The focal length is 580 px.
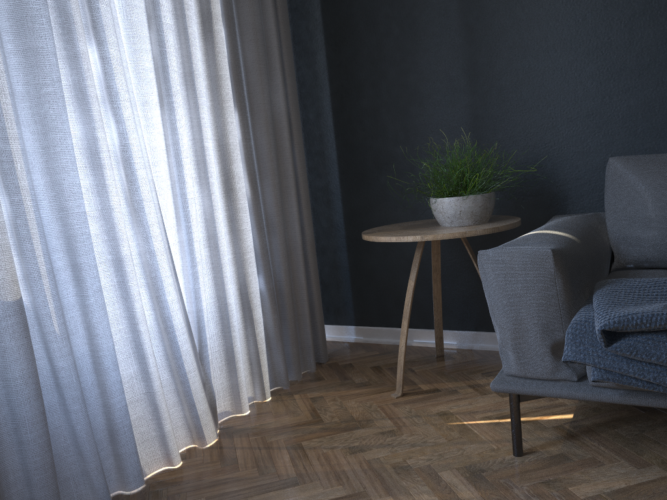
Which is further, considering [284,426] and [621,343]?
[284,426]

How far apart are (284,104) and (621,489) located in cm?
178

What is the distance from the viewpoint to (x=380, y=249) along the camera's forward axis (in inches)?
109

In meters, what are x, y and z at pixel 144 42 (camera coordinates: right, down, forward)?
(-0.59, -0.68, 1.82)

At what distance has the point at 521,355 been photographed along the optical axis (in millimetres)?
1583

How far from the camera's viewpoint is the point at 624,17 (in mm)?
2098

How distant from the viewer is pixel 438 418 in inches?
76.0

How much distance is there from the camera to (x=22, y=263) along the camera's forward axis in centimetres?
144

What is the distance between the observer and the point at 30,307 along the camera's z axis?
1475mm

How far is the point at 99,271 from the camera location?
1.63m

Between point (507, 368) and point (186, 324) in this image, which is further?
point (186, 324)

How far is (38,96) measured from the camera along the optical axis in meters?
1.48

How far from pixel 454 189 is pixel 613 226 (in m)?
0.55

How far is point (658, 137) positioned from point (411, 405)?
4.35 feet

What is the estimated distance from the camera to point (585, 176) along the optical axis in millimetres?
2255

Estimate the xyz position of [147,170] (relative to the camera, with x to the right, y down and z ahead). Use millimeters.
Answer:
(-576, -274, 1790)

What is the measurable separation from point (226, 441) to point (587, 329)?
3.90ft

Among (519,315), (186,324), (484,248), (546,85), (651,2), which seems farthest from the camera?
(484,248)

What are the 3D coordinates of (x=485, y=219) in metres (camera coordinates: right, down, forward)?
(0.55, -0.14, 2.07)

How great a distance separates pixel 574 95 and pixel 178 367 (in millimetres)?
1767

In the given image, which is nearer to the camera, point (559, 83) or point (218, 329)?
point (218, 329)

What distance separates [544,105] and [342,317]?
137 centimetres

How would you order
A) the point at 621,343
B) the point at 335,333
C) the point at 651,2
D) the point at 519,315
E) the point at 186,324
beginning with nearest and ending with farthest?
1. the point at 621,343
2. the point at 519,315
3. the point at 186,324
4. the point at 651,2
5. the point at 335,333
